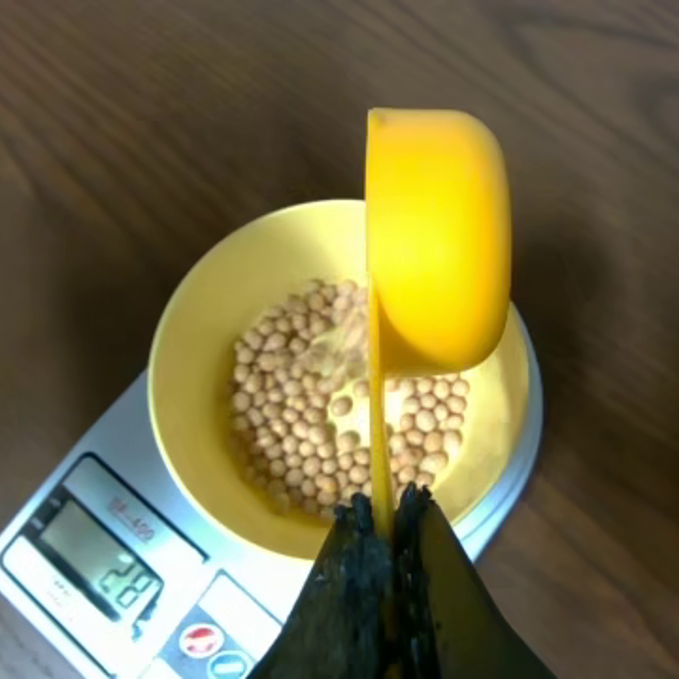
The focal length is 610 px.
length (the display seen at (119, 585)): 49 millimetres
